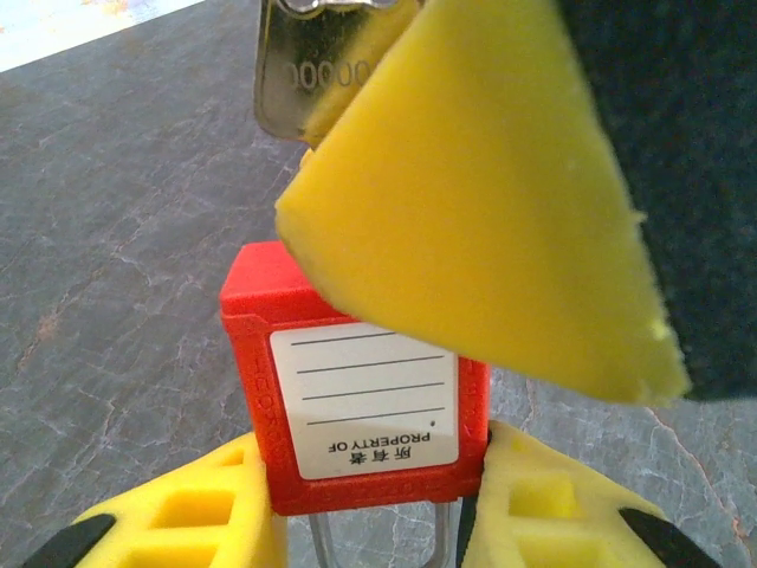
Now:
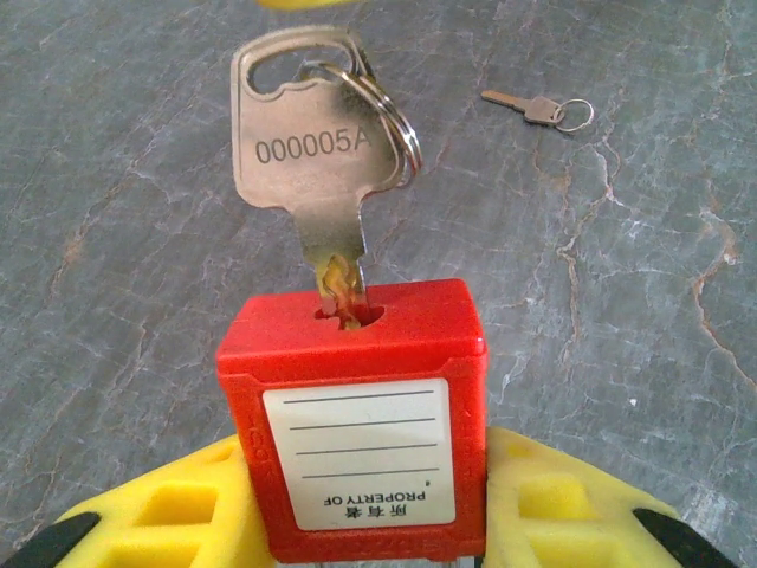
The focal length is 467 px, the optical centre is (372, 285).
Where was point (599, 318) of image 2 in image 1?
[553, 398]
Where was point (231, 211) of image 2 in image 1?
[210, 294]
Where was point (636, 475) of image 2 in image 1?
hidden
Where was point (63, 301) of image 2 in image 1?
[30, 377]
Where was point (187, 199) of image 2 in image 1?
[168, 282]
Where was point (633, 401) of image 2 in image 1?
hidden
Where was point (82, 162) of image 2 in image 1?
[67, 246]
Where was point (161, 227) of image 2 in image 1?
[139, 308]
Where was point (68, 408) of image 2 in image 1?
[19, 490]
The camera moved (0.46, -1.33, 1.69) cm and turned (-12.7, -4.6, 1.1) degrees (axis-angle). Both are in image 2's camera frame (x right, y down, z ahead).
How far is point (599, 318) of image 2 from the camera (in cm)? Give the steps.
In image 1: (553, 398)
Lens distortion: small
Corrected for the turn = (553, 398) rotated by (12.7, 4.6, -1.1) degrees = (593, 291)
Disparity in y = 291 - 318 = -27 px
Pixels from centre = 291 - 285 = 6 px
Depth = (focal length * move down - pixels from centre * move ahead) / disparity = (467 * (-1.33) - 6 * 1.69) / (-27) = (-621.11 - 10.14) / (-27) = -631.25 / (-27) = 23.4 cm
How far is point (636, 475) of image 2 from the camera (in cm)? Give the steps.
In image 1: hidden, so can't triangulate
Estimated depth: about 19.5 cm
